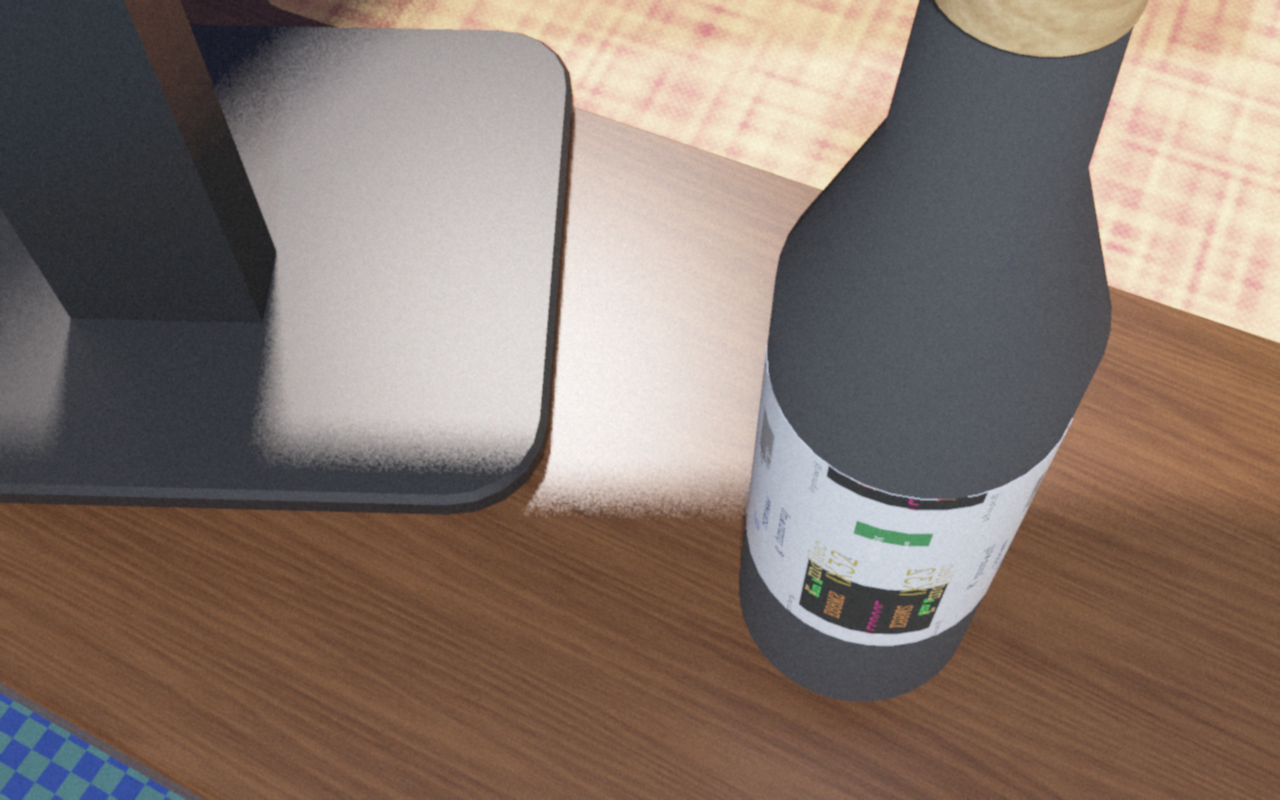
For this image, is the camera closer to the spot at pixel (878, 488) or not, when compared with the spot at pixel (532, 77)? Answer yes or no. yes
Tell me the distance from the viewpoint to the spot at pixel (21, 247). 42.8 centimeters
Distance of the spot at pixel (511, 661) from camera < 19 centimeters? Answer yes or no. no
